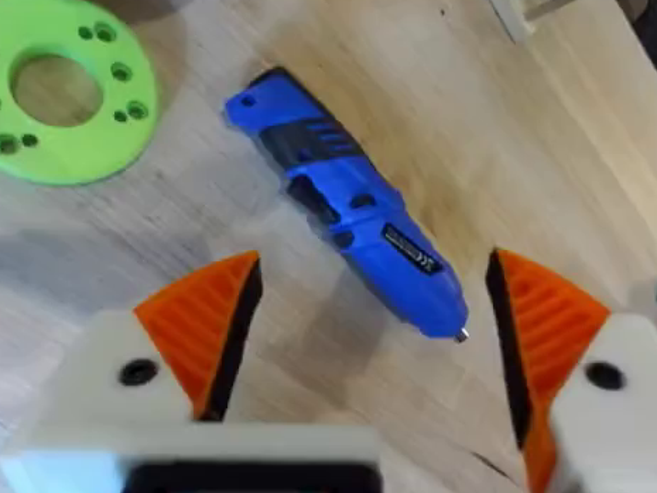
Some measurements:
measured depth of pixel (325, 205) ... 11.1 inches.
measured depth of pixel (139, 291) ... 10.9 inches.
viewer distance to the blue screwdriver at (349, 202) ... 10.8 inches.
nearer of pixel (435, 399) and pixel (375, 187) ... Pixel (375, 187).
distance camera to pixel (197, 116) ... 11.4 inches.
